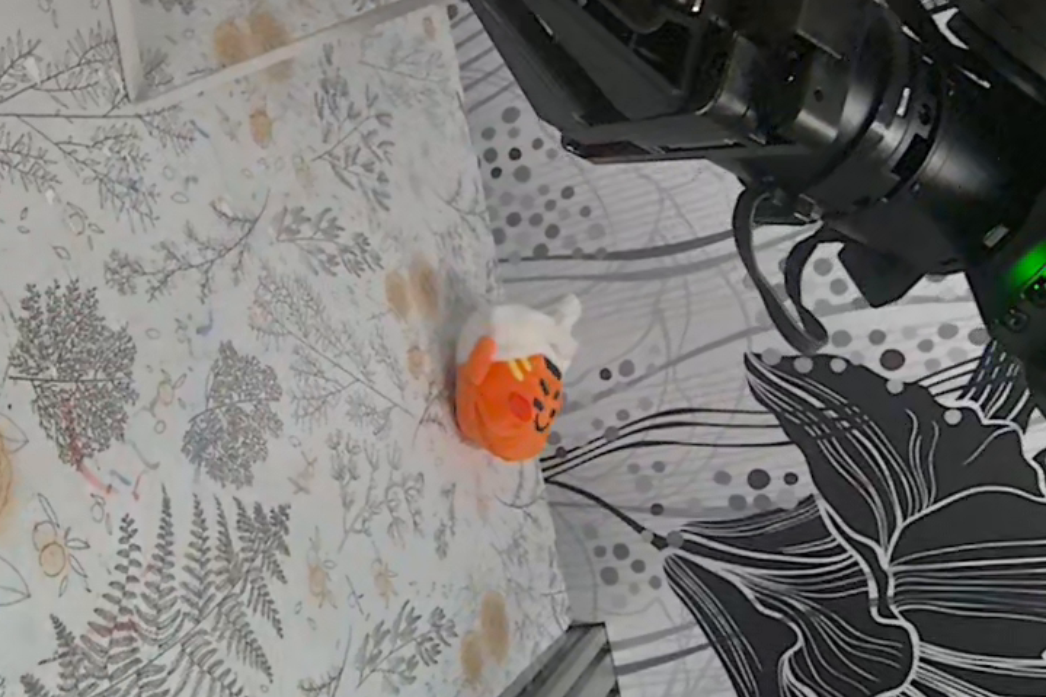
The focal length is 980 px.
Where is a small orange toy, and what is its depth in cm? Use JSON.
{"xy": [515, 342], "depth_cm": 62.5}
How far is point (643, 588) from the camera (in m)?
0.779
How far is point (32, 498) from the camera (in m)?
0.325
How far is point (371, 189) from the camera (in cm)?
60.8
